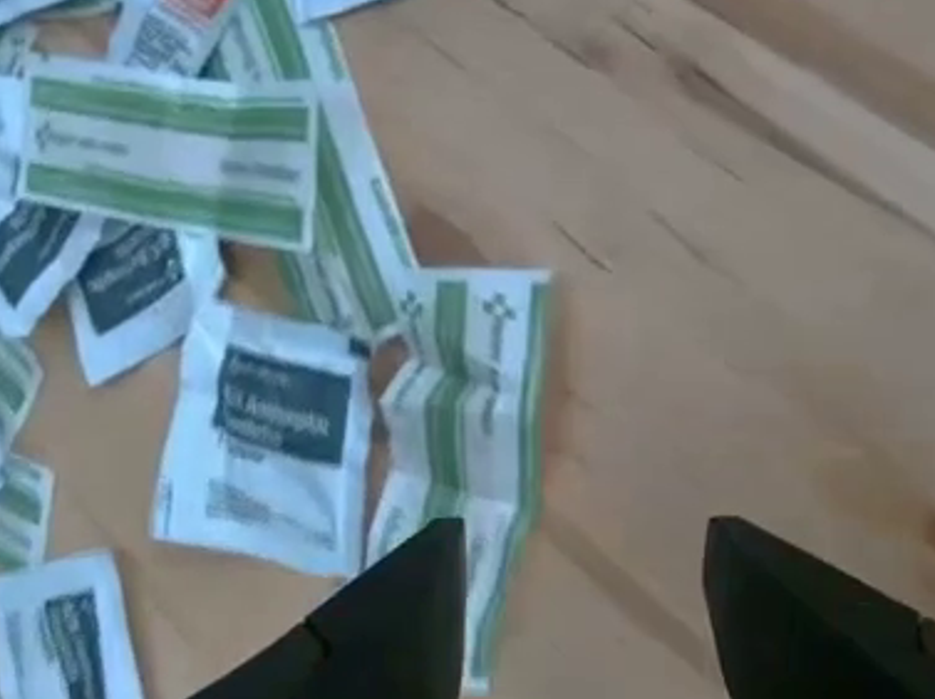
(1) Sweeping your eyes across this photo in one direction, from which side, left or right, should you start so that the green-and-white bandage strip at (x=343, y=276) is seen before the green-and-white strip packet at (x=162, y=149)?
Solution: right
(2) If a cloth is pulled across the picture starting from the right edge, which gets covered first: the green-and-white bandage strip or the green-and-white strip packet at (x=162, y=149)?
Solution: the green-and-white bandage strip
